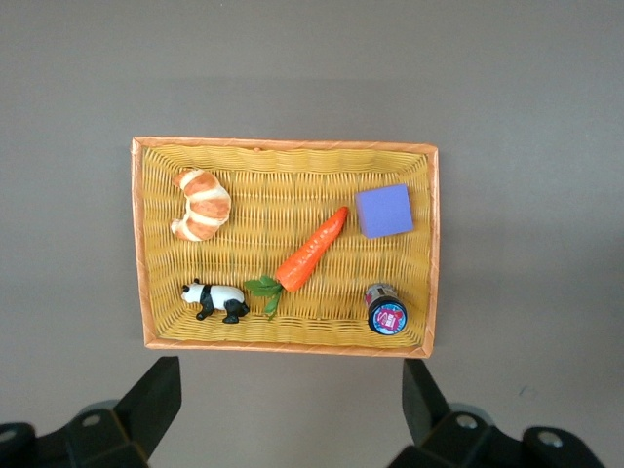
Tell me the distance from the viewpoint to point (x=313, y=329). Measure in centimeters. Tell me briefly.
Close to 54 cm.

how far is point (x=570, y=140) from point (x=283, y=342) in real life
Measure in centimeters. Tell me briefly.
That's roughly 49 cm.

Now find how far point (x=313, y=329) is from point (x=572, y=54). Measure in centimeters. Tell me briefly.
About 53 cm.

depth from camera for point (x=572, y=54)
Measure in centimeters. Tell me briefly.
It's 52 cm away.

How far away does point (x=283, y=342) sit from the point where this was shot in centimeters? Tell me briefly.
Around 51 cm.

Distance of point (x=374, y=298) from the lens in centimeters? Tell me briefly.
I'd say 50 cm.

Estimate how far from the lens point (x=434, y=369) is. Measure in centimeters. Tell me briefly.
About 57 cm.

